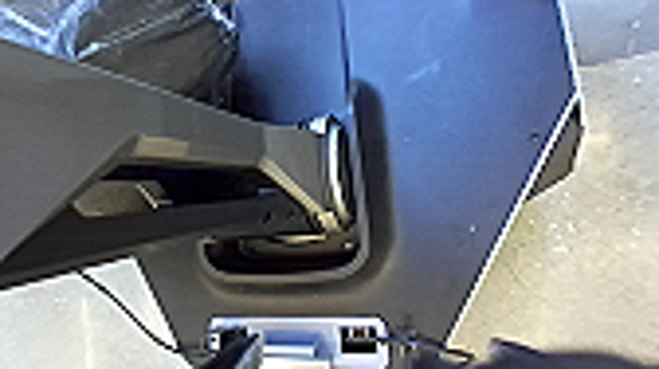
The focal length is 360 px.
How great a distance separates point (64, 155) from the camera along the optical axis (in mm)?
119

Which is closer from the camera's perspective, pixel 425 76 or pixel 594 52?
pixel 425 76

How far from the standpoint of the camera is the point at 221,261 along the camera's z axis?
0.419 metres

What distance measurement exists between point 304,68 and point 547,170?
302 mm

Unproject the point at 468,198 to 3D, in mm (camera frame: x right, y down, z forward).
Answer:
(143, 14, 362)

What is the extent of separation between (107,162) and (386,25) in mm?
365

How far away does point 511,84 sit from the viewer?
1.210 feet

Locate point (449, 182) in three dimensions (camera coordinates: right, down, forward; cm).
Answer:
(12.5, -0.3, 36.9)

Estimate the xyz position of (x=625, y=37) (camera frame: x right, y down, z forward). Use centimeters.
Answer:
(45.8, -22.9, 54.4)

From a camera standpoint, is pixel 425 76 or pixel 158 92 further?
pixel 425 76

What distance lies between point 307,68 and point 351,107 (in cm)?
9.4

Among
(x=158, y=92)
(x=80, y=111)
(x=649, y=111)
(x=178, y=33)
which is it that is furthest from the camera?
(x=649, y=111)

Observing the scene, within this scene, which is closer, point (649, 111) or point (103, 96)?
point (103, 96)

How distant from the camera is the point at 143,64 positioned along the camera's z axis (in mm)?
319

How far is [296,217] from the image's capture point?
0.305 metres

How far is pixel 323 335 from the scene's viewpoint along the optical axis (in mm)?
369

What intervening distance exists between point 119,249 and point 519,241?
59.8cm

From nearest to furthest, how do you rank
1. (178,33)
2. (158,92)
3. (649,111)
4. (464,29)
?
(158,92), (178,33), (464,29), (649,111)

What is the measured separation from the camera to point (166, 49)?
1.073 ft

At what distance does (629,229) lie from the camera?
539 millimetres

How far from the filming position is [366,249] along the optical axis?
356 mm

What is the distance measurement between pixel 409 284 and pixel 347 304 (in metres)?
0.070

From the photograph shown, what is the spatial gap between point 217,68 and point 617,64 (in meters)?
0.594
